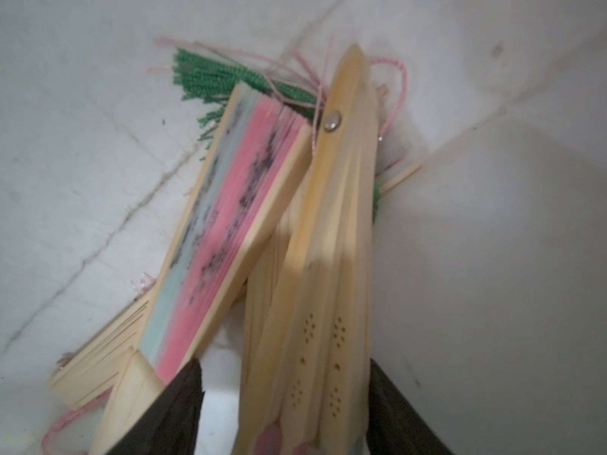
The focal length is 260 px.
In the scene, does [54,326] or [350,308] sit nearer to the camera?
[350,308]

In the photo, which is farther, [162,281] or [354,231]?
[162,281]

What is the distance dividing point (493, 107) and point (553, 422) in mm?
104

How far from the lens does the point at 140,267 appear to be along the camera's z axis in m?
0.104

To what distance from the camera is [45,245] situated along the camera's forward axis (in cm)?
10.3

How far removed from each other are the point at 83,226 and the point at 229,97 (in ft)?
0.266

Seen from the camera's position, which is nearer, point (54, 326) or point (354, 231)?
point (354, 231)

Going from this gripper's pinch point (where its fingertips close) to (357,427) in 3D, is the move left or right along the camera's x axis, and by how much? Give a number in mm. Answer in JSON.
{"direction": "right", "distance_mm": 23}

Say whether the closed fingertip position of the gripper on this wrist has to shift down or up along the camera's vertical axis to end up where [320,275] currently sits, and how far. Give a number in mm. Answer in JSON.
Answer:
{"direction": "up", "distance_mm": 37}

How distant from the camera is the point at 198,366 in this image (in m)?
0.087

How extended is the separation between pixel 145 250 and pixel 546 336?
15.3 cm

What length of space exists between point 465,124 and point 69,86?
0.148 m

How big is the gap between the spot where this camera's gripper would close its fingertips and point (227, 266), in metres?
0.043

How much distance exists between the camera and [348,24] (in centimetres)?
9.7

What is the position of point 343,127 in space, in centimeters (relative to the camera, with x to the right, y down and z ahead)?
(1.2, -2.9, 8.1)

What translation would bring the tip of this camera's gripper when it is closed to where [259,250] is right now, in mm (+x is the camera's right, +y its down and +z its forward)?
(-10, -42, 4)

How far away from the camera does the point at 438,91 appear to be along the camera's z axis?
104mm

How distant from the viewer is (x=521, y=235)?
10.3cm

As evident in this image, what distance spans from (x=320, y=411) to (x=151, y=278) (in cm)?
8.2

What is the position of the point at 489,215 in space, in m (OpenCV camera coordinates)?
(0.071, -0.004, 0.105)

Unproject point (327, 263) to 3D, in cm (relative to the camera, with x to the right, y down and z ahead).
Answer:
(0.7, 1.0, 8.0)

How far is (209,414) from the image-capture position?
4.92 inches

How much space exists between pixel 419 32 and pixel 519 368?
0.122 meters

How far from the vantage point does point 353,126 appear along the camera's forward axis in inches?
3.23

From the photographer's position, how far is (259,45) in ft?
0.290
